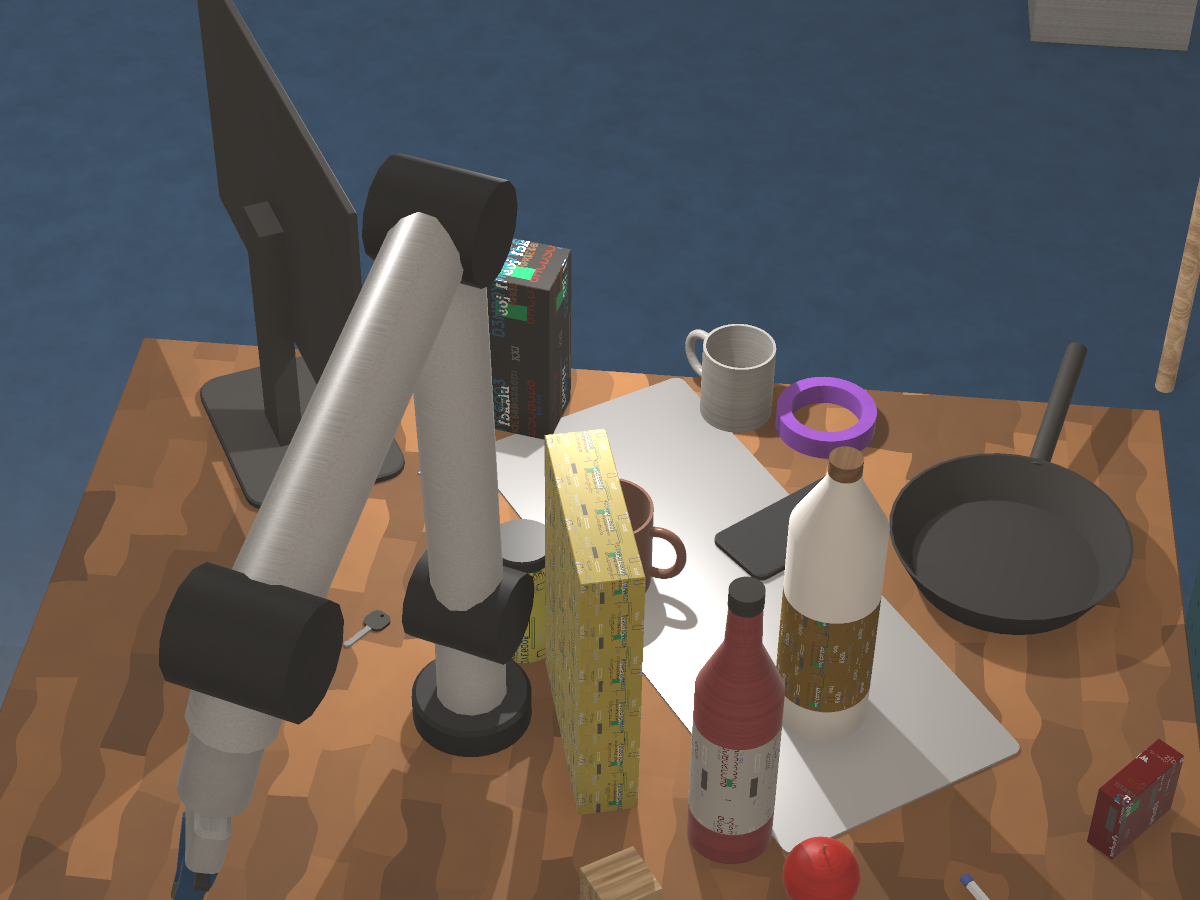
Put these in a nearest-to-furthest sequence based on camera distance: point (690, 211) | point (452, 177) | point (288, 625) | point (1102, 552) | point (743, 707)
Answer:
1. point (288, 625)
2. point (452, 177)
3. point (743, 707)
4. point (1102, 552)
5. point (690, 211)

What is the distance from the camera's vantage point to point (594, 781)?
211.7cm

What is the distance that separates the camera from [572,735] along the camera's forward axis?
2.122 metres

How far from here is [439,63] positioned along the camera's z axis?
423.7cm

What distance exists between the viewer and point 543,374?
246.5cm

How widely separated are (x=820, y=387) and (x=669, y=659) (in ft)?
1.383

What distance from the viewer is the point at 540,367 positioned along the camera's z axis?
2.460 m

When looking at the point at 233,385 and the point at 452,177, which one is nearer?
the point at 452,177

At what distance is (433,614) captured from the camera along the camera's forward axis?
210.4cm

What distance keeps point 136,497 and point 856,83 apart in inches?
82.66

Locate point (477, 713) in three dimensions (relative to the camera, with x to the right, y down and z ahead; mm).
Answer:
(-112, 241, 2186)

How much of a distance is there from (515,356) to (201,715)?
0.937m

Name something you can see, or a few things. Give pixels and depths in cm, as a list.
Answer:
- box (593, 620): 198.3 cm

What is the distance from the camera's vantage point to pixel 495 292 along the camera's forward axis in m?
2.413

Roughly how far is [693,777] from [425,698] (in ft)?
0.929

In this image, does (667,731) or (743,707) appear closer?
(743,707)

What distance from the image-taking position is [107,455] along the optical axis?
2.501m

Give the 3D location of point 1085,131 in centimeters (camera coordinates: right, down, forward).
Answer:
(83.2, -54.6, 410.0)
